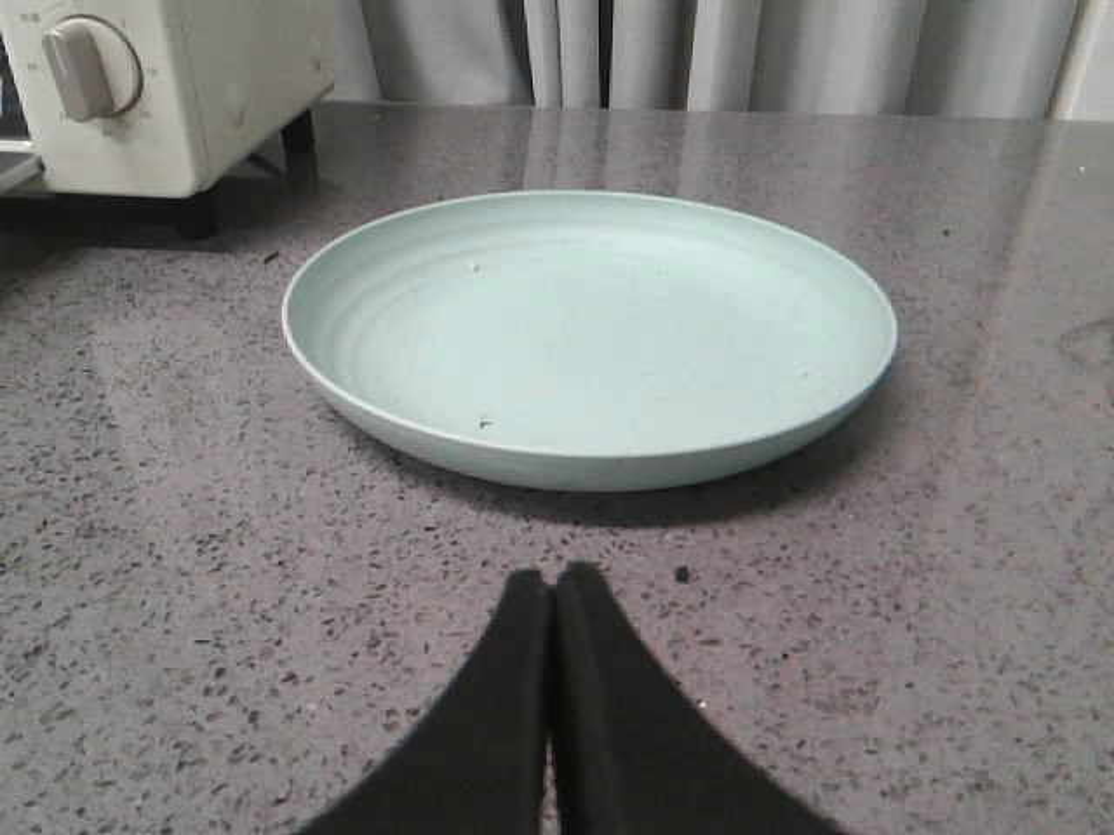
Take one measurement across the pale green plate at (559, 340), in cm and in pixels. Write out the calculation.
True size ≈ 18.4 cm
Edge pixels: (289, 340), (895, 340)
Size in pixels = 895 − 289 = 606 px
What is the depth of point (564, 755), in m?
0.091
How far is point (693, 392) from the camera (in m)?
0.278
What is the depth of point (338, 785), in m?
0.161
